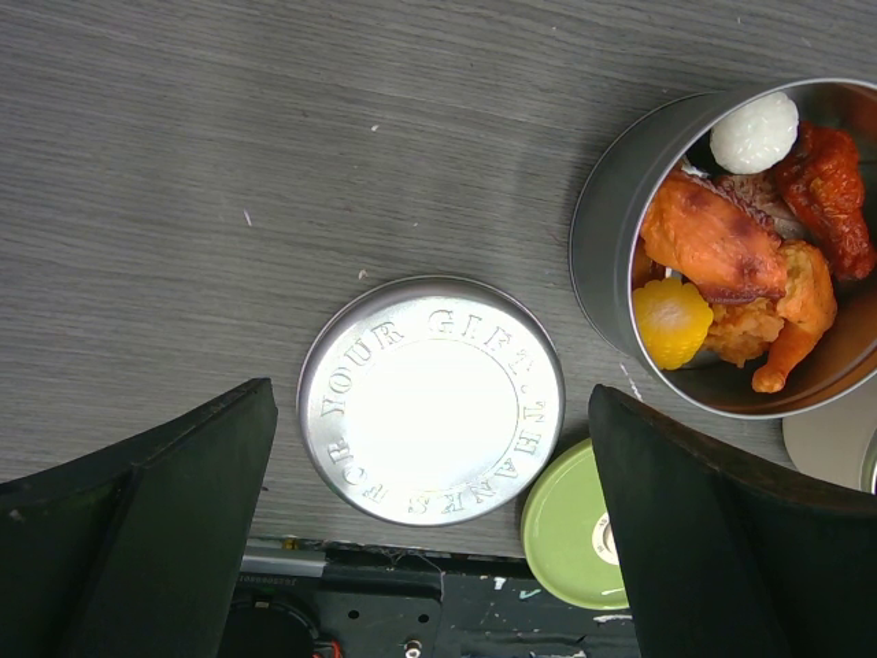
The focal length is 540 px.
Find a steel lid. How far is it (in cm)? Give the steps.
Position in the image: (430, 384)
Edge pixels: (298, 400), (563, 400)
Size in the image = 563 - 298 = 265 px
Physical size ≈ 13.1 cm
Depth = focal length × physical size / size in the image = 540 × 13.1 / 265 = 26.7 cm
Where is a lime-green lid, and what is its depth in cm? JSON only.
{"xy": [570, 554], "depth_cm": 29.9}
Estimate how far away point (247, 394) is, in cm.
12.8
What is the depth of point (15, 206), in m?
0.226
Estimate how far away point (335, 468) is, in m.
0.265
